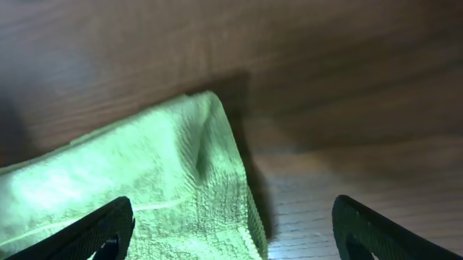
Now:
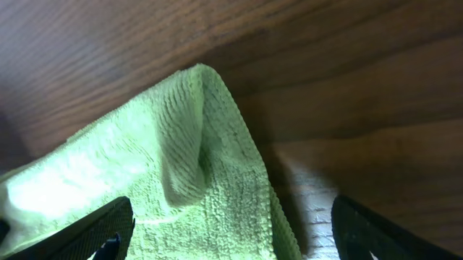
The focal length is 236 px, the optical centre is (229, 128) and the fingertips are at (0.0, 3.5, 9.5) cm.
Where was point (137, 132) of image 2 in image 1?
[154, 135]
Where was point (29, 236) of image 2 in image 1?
[15, 233]
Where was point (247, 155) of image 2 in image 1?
[232, 161]
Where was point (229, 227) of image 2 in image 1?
[216, 213]
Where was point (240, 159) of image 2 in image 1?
[227, 164]
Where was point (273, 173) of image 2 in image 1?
[249, 176]
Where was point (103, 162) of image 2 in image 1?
[117, 158]
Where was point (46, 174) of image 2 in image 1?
[55, 169]
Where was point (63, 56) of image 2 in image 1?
[75, 70]
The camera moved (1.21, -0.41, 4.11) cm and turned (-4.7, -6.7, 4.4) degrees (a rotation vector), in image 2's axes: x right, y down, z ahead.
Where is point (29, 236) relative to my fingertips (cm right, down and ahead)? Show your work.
Match in image 1: (15, 233)
Lens distortion: small
Corrected for the turn = (15, 233) rotated by (4.7, 6.7, -4.4) degrees = (73, 216)
Disparity in x = 73 - 29 = 44 px
Pixels from centre = 73 - 229 = -156 px
Depth = (focal length × move right - pixels from centre × move ahead) / disparity = (236 × 1.21 - (-156) × 4.11) / 44 = (285.56 - (-641.16)) / 44 = 926.72 / 44 = 21.1 cm
Right of the camera ≈ -18.2 cm
Down from the camera ≈ 9.8 cm
From the fingertips = (right, down, depth) - fingertips = (-18.2, 9.8, 21.1) - (0.0, 3.5, 9.5) = (-18.2, 6.3, 11.6) cm
Between the fingers? no
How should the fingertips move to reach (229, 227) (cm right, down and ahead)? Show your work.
Match in image 1: (216, 213)
Lens distortion: small
Corrected for the turn = (216, 213) rotated by (4.7, 6.7, -4.4) degrees = (249, 192)
Disparity in y = 192 - 227 = -35 px
Pixels from centre = 192 - 128 = 64 px
Depth = (focal length × move down - pixels from centre × move ahead) / disparity = (236 × (-0.41) - 64 × 4.11) / (-35) = (-96.76 - 263.04) / (-35) = -359.8 / (-35) = 10.3 cm
Right of the camera = (x - centre x) × depth / focal length = (229 - 229) × 10.3 / 236 = 0.0 cm
Down from the camera = (y - centre y) × depth / focal length = (227 - 128) × 10.3 / 236 = 4.3 cm
From the fingertips = (right, down, depth) - fingertips = (0.0, 4.3, 10.3) - (0.0, 3.5, 9.5) = (0.0, 0.8, 0.8) cm
Between the fingers? maybe
